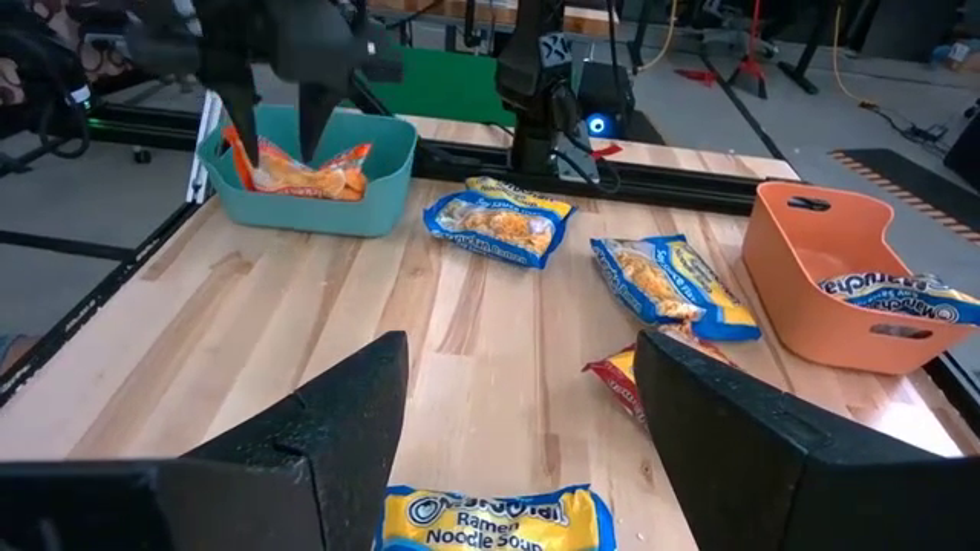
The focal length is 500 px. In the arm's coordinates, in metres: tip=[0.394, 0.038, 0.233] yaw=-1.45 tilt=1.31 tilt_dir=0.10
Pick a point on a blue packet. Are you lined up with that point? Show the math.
Blue packet: pixel (898, 294)
Where the gripper would land if it went straight down: below the picture
Error right in the picture ≈ 0.325 m
Error up in the picture ≈ 0.232 m
Picture right, in the arm's axes = (cos(yaw), sin(yaw)) = (cos(-1.45), sin(-1.45)) = (0.121, -0.993)
Picture up, in the arm's axes = (-sin(yaw), cos(yaw)) = (0.993, 0.121)
Move = error right * picture right + error up * picture up = 0.325 * (0.121, -0.993) + 0.232 * (0.993, 0.121) = (0.270, -0.295) m
Goal = tip + move = (0.394, 0.038) + (0.270, -0.295) = (0.664, -0.257) m
Length of the move = sqrt(0.270^2 + (-0.295)^2) = 0.400 m
Lined up (within 0.02 m)? 0.400 >= 0.02, so no
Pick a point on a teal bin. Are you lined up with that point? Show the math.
Teal bin: pixel (331, 215)
Where the gripper would land if it went straight down: below the picture
Error right in the picture ≈ -0.152 m
Error up in the picture ≈ 0.364 m
Picture right, in the arm's axes = (cos(yaw), sin(yaw)) = (cos(-1.45), sin(-1.45)) = (0.121, -0.993)
Picture up, in the arm's axes = (-sin(yaw), cos(yaw)) = (0.993, 0.121)
Move = error right * picture right + error up * picture up = -0.152 * (0.121, -0.993) + 0.364 * (0.993, 0.121) = (0.343, 0.195) m
Goal = tip + move = (0.394, 0.038) + (0.343, 0.195) = (0.737, 0.233) m
Length of the move = sqrt(0.343^2 + 0.195^2) = 0.395 m
Lined up (within 0.02 m)? 0.395 >= 0.02, so no
